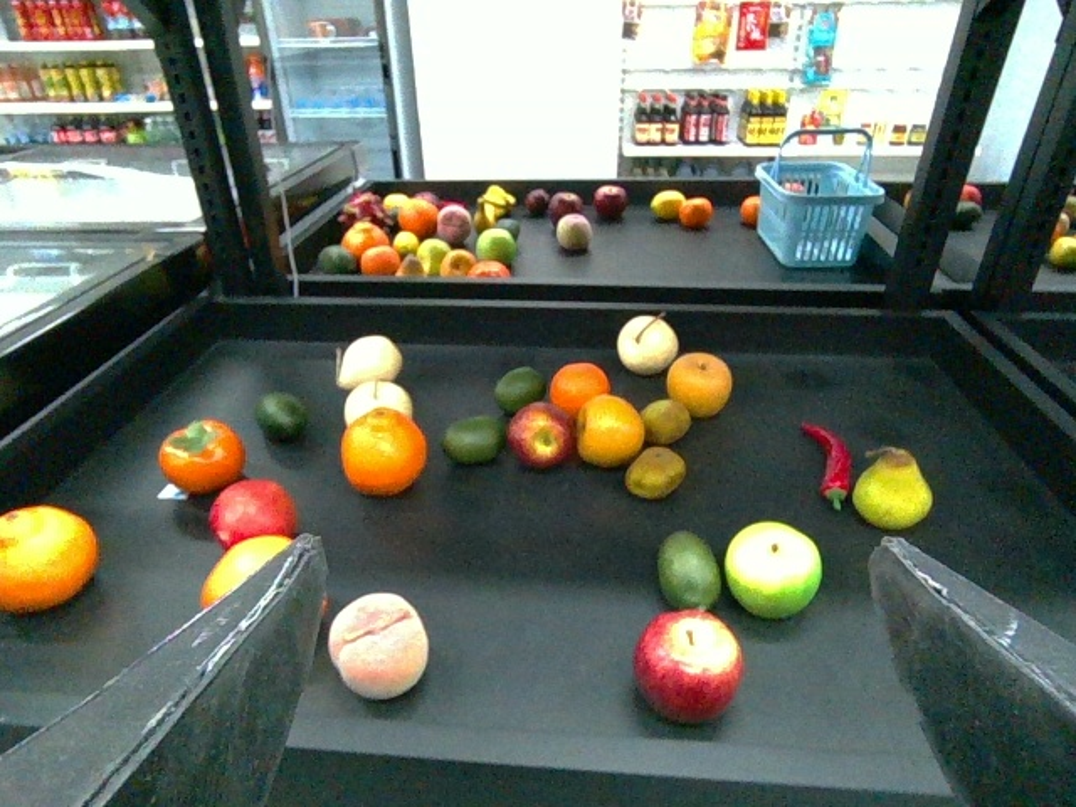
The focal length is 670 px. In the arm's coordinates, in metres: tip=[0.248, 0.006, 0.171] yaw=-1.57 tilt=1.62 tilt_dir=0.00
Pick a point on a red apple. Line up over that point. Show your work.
Red apple: at (688, 664)
Spot straight below the gripper: below the image
Error right in the image ≈ 0.091 m
Error up in the image ≈ 0.270 m
Image right, in the arm's axes = (cos(yaw), sin(yaw)) = (cos(-1.57), sin(-1.57)) = (0.001, -1.000)
Image up, in the arm's axes = (-sin(yaw), cos(yaw)) = (1.000, 0.001)
Move = error right × image right + error up × image up = 0.091 × (0.001, -1.000) + 0.270 × (1.000, 0.001) = (0.270, -0.091) m
Goal = tip + move = (0.248, 0.006) + (0.270, -0.091) = (0.518, -0.085) m
Distance to move = √(0.270² + (-0.091)²) = 0.285 m
Lined up before the move (within 0.02 m)? 0.285 ≥ 0.02, so no
